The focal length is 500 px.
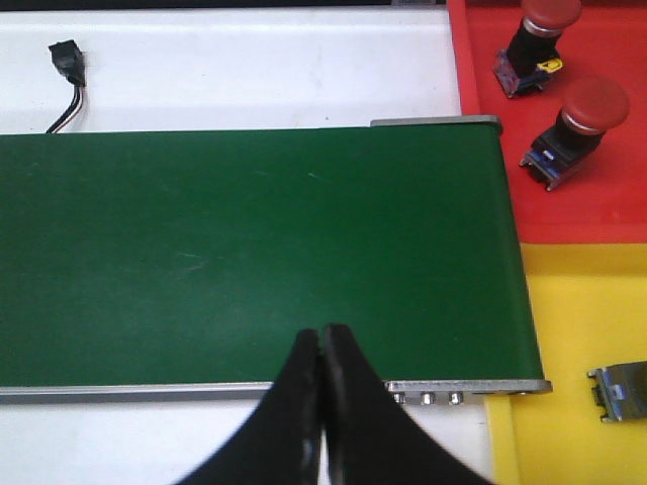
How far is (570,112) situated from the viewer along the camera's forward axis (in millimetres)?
300

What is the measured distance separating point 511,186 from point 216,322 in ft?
0.76

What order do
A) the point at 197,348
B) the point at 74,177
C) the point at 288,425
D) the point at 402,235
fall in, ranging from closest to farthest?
the point at 288,425 < the point at 197,348 < the point at 402,235 < the point at 74,177

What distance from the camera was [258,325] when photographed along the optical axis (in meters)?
0.26

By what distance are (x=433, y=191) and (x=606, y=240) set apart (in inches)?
4.60

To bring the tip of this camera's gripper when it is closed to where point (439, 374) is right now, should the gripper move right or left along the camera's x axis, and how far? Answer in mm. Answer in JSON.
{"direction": "right", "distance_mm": 55}

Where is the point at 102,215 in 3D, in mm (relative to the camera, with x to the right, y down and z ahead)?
(-124, -9, 286)

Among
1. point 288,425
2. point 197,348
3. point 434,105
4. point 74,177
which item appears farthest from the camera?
point 434,105

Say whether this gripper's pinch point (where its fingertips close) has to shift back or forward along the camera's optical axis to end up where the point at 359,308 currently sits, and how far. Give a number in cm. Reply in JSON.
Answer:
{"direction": "forward", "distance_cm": 14.3}

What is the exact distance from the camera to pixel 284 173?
11.56 inches

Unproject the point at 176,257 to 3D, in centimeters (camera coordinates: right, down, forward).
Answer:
(-7.9, 1.4, 27.4)

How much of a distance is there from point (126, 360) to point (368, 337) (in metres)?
0.12

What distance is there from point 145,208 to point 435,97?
24.2cm

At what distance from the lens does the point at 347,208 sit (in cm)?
28.3

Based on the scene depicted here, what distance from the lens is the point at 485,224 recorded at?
27.7 centimetres

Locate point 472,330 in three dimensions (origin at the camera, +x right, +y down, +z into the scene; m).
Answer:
(0.077, 0.050, 0.252)

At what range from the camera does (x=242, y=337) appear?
255mm

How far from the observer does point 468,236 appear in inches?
10.79

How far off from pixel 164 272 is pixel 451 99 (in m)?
0.26

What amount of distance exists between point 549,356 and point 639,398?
0.05 metres

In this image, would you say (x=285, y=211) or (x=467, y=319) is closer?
(x=467, y=319)

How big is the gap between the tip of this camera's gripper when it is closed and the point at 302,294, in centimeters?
14.7

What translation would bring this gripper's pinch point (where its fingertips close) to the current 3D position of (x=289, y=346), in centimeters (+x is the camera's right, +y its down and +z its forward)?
(-1.9, 2.6, 13.6)

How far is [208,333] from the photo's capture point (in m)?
0.26

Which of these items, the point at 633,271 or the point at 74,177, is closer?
the point at 74,177

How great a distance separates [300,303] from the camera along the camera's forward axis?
262 mm
